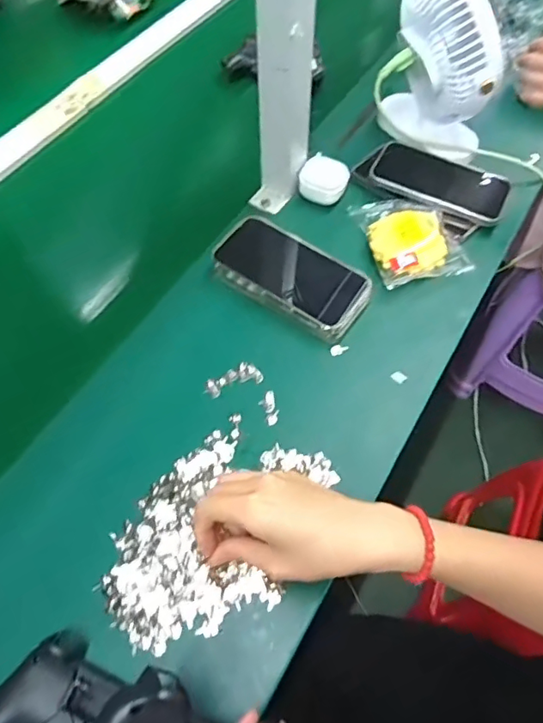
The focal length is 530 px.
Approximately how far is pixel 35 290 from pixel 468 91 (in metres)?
0.61

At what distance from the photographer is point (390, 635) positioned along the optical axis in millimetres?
477

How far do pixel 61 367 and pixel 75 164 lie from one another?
30.4cm

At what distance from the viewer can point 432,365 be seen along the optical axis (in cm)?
54.0

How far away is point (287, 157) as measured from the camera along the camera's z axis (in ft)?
1.99

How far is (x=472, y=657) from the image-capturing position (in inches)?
18.25

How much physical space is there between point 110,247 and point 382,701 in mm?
720

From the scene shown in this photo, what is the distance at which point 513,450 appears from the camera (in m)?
1.35

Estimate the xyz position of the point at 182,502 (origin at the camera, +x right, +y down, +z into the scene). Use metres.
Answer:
(-0.077, 0.122, 0.459)

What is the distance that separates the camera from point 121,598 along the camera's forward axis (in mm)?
417

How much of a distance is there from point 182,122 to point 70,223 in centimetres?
25.2

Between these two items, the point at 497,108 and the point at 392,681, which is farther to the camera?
the point at 497,108

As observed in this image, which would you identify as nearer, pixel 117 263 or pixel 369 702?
pixel 369 702

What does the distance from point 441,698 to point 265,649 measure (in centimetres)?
16.7

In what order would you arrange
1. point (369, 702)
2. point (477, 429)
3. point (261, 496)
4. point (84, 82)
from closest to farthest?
point (261, 496), point (369, 702), point (84, 82), point (477, 429)

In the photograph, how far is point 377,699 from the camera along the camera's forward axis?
44.8 centimetres

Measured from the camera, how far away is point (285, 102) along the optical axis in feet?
1.80

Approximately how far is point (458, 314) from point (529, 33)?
59.7 centimetres

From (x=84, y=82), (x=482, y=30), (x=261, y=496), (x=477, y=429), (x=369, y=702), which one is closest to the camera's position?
(x=261, y=496)

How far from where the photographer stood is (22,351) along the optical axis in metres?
0.71

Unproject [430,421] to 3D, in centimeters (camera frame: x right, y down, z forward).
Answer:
(39.4, 14.8, 132.3)

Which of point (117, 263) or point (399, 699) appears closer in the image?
point (399, 699)

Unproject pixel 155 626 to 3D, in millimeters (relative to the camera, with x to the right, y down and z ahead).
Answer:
(-89, 204, 410)
